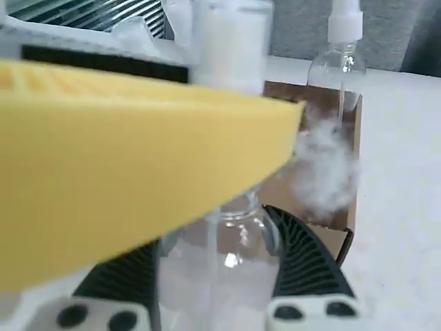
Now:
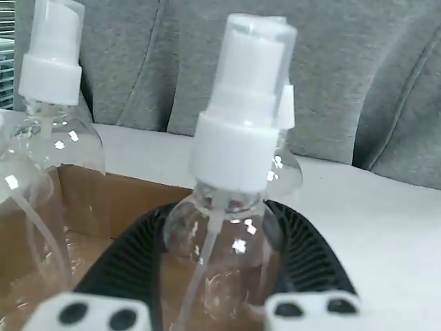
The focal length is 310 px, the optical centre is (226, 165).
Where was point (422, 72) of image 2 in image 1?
out of view
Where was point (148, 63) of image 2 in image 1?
out of view
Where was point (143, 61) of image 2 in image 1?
out of view
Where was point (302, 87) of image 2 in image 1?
out of view
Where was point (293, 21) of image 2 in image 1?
out of view
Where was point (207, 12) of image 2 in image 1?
out of view
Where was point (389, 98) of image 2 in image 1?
out of view
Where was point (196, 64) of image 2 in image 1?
out of view
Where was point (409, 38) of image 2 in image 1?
out of view
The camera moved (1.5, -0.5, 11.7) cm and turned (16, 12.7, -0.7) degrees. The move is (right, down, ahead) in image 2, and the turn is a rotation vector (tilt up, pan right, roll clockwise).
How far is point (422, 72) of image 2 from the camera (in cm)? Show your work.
Same point in image 1: out of view, so can't triangulate
Estimated depth ≈ 32.5 cm
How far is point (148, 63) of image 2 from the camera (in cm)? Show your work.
Same point in image 1: out of view, so can't triangulate
Estimated depth ≈ 38.4 cm
